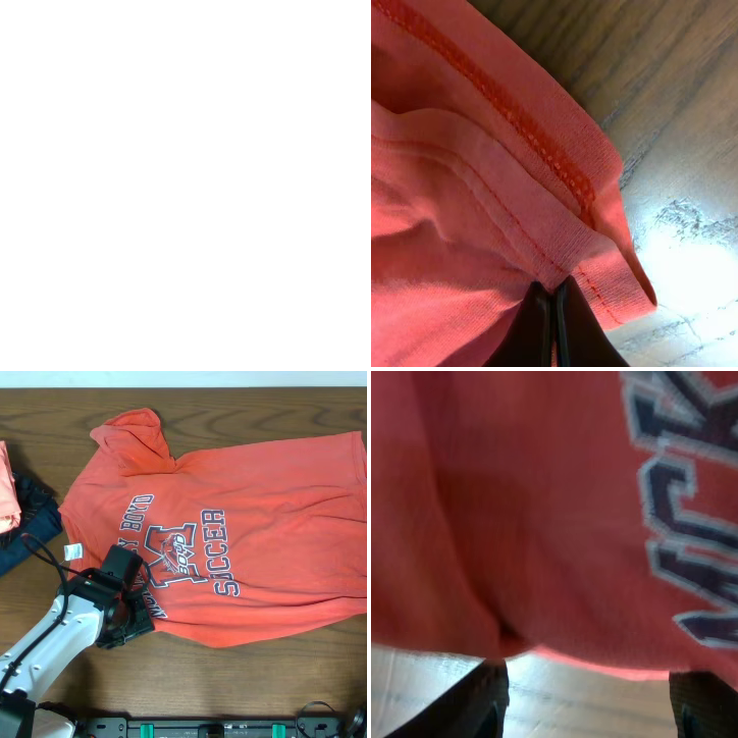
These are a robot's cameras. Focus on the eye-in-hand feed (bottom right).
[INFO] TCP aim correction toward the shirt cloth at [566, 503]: 5 mm left / 48 mm up
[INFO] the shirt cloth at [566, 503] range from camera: 81 mm
